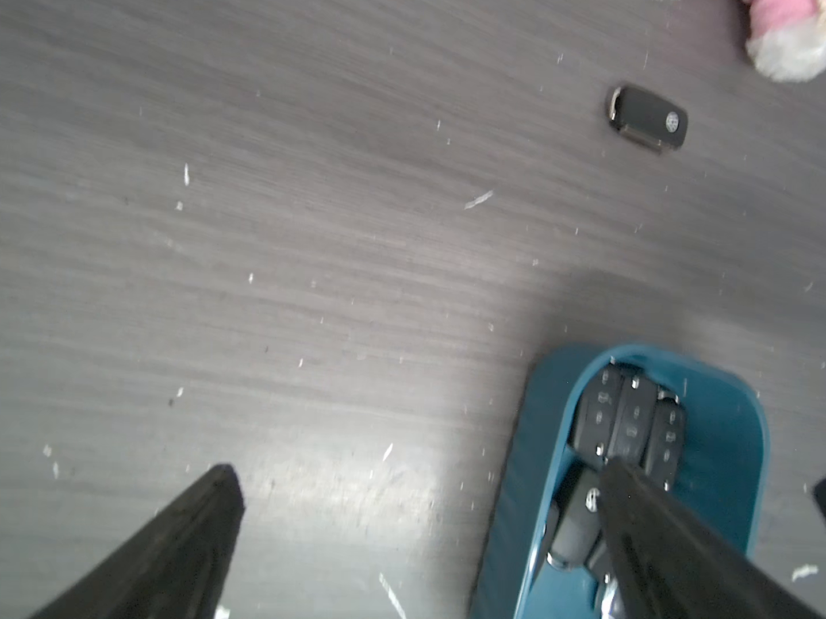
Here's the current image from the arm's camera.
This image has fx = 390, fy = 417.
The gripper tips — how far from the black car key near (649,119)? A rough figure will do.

Around 12 inches, I'd say.

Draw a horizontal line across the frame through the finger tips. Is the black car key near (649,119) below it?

No.

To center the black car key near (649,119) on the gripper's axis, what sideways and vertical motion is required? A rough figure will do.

The gripper should go 7 inches right and 2 inches up.

